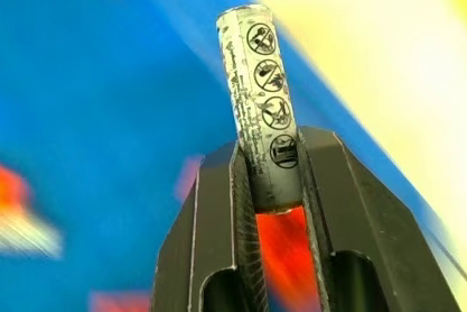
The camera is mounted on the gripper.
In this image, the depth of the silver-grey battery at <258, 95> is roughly 10.0 cm.
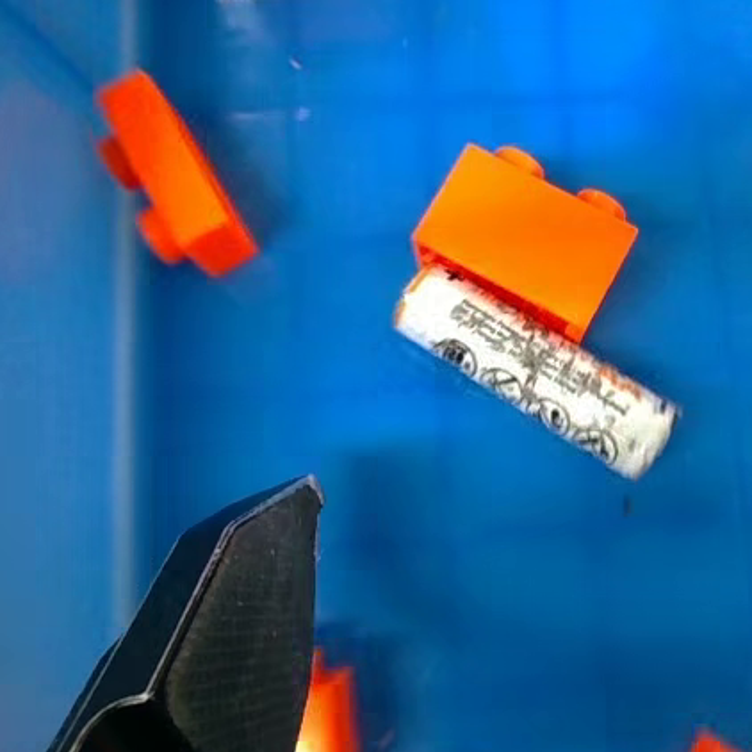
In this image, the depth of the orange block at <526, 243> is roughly 11.3 cm.
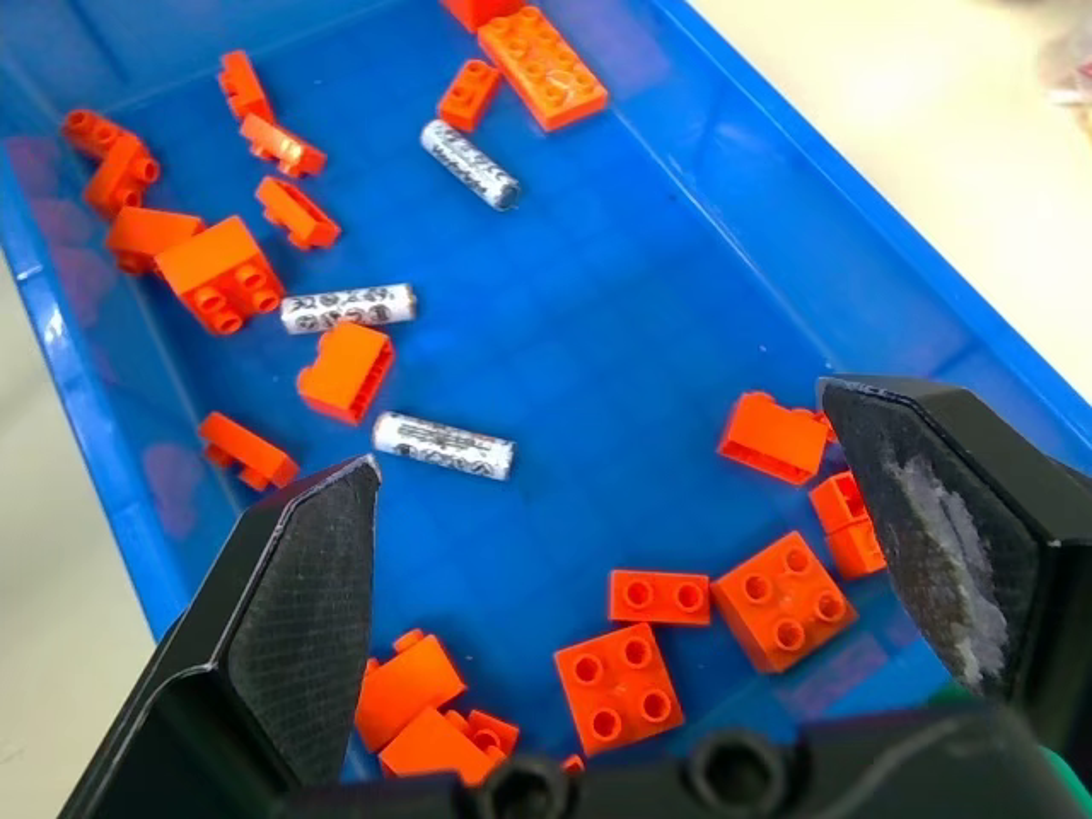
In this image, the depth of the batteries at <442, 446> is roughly 21.5 cm.
